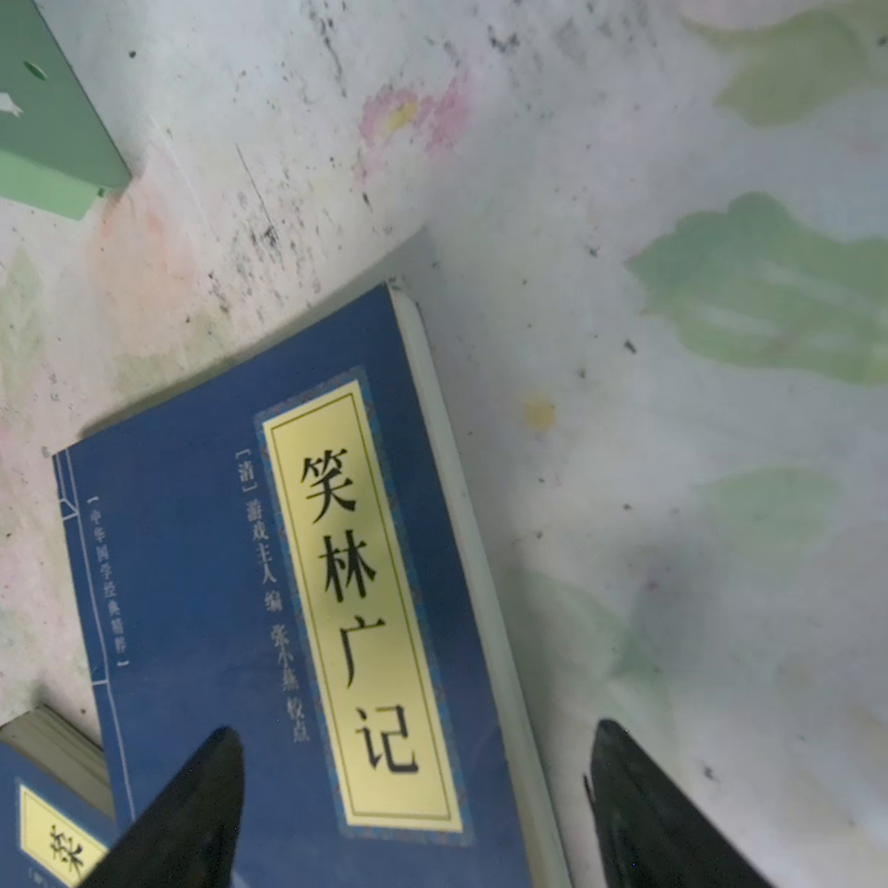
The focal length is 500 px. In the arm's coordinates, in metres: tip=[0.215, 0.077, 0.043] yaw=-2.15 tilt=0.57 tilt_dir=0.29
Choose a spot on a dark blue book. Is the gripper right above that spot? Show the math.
Dark blue book: at (53, 812)
Where the gripper would land: (412, 737)
Error right in the image ~ -0.139 m
Error up in the image ~ -0.069 m
Image right, in the arm's axes = (cos(yaw), sin(yaw)) = (cos(-2.15), sin(-2.15)) = (-0.547, -0.837)
Image up, in the arm's axes = (-sin(yaw), cos(yaw)) = (0.837, -0.547)
Move = error right * image right + error up * image up = -0.139 * (-0.547, -0.837) + (-0.069) * (0.837, -0.547) = (0.018, 0.154) m
New position = tip + move = (0.215, 0.077) + (0.018, 0.154) = (0.233, 0.231) m
Distance to move = sqrt(0.018**2 + 0.154**2) = 0.155 m
Lined up (within 0.02 m)? 0.155 >= 0.02, so no
